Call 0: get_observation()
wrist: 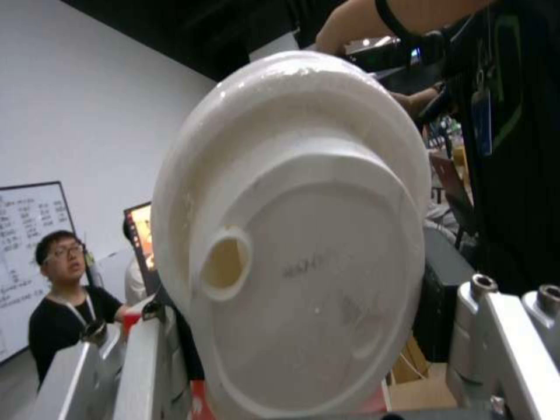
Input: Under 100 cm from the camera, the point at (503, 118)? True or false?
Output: True.
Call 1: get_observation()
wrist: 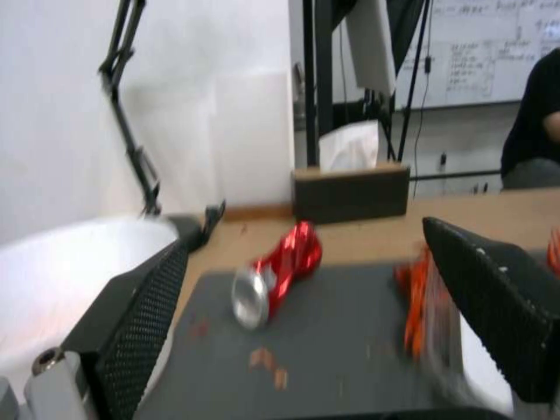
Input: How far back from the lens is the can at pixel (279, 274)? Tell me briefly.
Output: Around 35.5 cm.
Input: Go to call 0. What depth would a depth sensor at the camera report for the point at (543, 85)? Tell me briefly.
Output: Roughly 51.0 cm from the viewpoint.
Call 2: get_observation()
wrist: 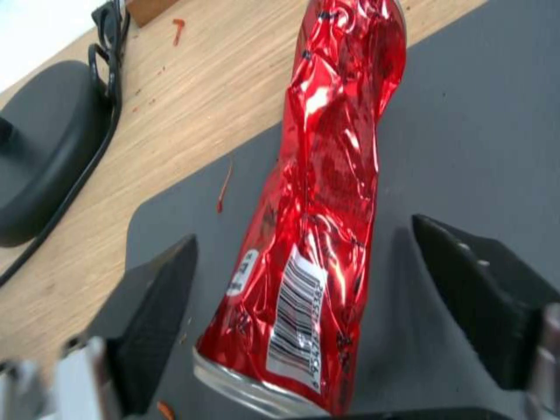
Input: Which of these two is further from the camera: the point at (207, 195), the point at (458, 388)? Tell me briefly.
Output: The point at (207, 195) is the more distant one.
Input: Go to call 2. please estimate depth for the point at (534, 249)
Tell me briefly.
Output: 12.4 cm, roughly.
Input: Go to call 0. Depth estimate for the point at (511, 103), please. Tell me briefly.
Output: The depth is 56.3 cm.
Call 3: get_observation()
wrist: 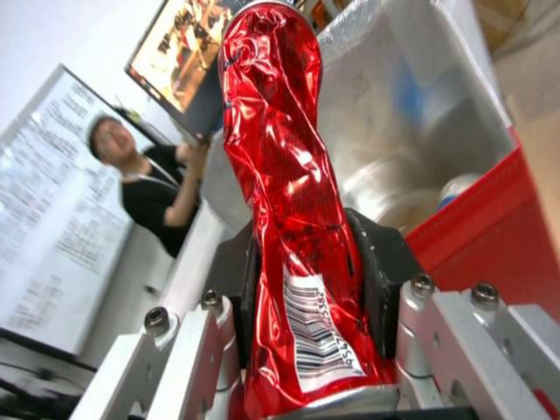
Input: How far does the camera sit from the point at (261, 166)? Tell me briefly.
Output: Approximately 10.6 cm.
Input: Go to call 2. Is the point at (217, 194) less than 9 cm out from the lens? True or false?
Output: False.
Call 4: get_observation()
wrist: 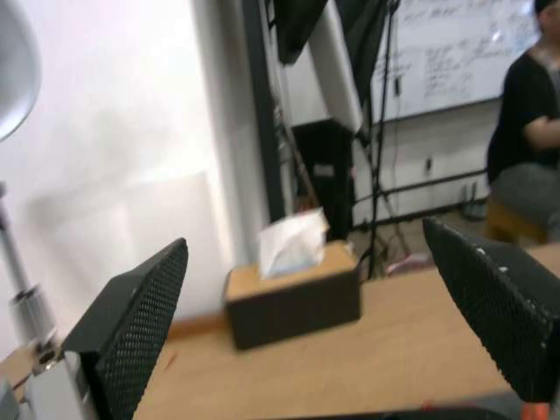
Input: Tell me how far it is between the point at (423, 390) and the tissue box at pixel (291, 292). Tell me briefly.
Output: Somewhere around 20.9 cm.
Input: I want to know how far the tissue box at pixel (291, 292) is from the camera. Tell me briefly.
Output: The tissue box at pixel (291, 292) sits about 46.8 cm away.
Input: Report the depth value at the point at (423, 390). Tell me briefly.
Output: The depth is 36.5 cm.
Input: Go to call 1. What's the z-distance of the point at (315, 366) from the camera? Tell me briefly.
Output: The camera is 28.4 cm from the point at (315, 366).
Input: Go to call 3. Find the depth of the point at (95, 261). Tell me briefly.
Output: The camera is 201.8 cm from the point at (95, 261).
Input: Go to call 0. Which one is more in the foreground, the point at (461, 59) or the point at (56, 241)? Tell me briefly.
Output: Should be the point at (461, 59).
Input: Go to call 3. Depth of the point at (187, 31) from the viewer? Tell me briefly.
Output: Around 96.7 cm.
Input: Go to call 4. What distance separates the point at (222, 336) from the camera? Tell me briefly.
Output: Approximately 52.3 cm.
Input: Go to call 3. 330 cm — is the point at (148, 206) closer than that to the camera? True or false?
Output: True.
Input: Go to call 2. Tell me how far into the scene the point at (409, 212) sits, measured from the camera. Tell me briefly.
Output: Around 15.1 cm.
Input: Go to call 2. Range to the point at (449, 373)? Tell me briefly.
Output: Somewhere near 11.9 cm.
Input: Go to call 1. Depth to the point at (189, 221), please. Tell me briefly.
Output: About 57.5 cm.
